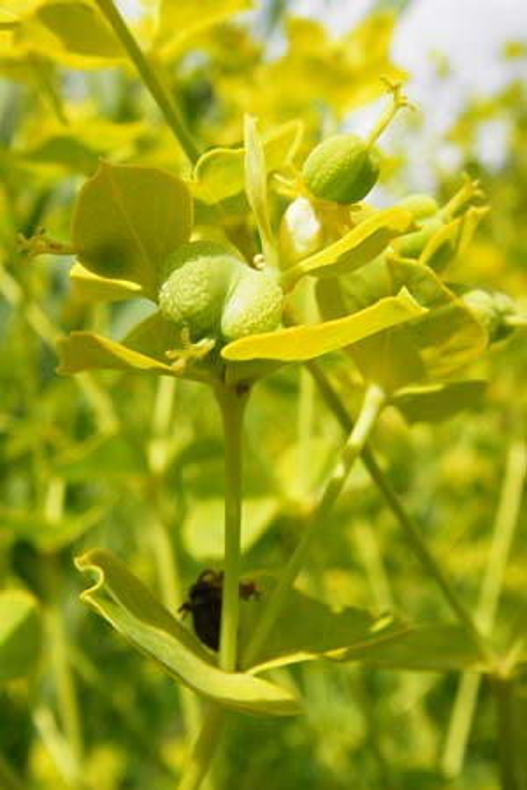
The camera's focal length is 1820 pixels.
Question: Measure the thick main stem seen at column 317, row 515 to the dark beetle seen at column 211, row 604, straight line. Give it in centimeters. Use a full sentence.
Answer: The real-world distance between the thick main stem seen at column 317, row 515 and the dark beetle seen at column 211, row 604 is approximately 0.8 centimeters.

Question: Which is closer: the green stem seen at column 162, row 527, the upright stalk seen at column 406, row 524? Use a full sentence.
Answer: Comparing the green stem seen at column 162, row 527 with the upright stalk seen at column 406, row 524, the nearer to the camera is the upright stalk.

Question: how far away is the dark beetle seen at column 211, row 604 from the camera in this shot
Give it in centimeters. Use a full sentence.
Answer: The distance from the camera to the dark beetle seen at column 211, row 604 is 8.6 centimeters.

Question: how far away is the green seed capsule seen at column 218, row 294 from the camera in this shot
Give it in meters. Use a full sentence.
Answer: The distance from the camera to the green seed capsule seen at column 218, row 294 is 0.076 meters.

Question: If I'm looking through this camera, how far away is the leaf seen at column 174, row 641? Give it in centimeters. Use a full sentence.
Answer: From the lens, the leaf seen at column 174, row 641 is about 7.7 centimeters away.

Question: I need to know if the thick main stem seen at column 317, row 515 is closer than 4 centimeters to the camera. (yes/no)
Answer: No.

